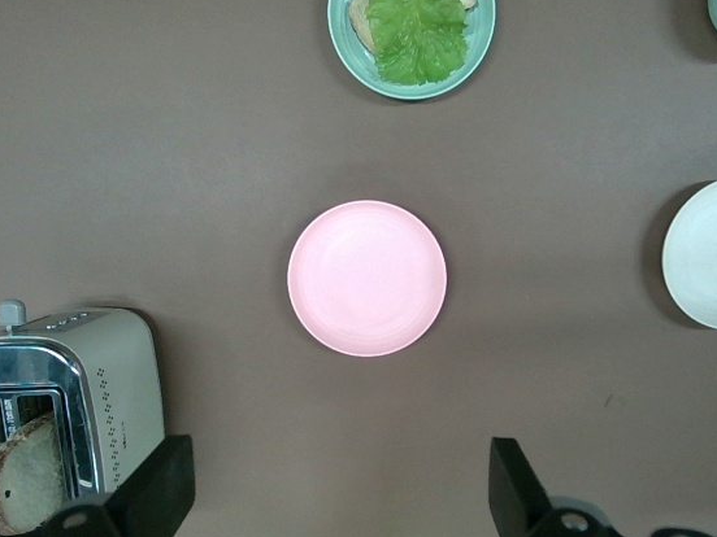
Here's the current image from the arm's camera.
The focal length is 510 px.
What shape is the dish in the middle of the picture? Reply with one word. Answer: Round
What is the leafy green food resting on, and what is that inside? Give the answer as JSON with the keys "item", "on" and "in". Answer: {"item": "lettuce", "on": "bread", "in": "green dish"}
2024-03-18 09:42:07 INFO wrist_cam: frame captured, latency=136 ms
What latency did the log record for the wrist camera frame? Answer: 136 ms
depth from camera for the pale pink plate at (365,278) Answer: 65.3 cm.
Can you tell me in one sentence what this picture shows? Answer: A view of a grey-brown surface with a pink plate in the middle, a toaster holding bread at the lower left, a green dish with lettuce and bread at the top, a white dish at the right edge, and dark gripper fingers at the bottom.
